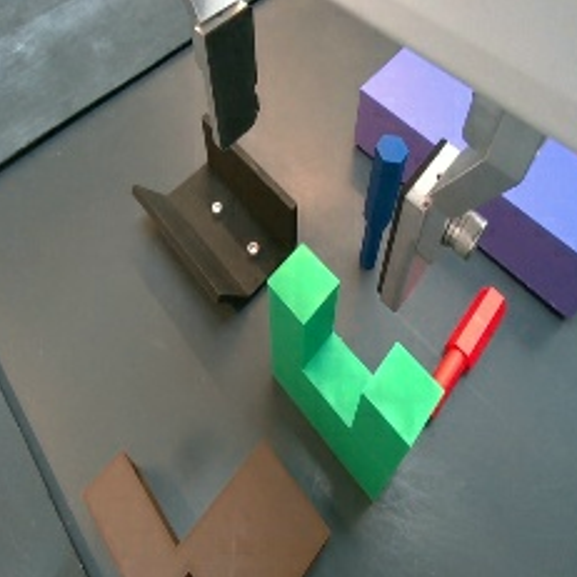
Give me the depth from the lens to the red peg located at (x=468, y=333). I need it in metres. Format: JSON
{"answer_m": 0.299}
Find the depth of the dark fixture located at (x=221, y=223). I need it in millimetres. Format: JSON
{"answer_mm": 360}
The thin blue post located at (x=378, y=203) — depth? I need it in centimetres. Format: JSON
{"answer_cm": 28.9}
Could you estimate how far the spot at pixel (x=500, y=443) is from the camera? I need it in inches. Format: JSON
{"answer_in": 11.2}
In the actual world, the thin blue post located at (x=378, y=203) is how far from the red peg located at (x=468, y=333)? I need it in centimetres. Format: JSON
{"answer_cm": 10.3}
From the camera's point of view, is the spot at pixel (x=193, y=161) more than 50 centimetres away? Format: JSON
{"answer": false}
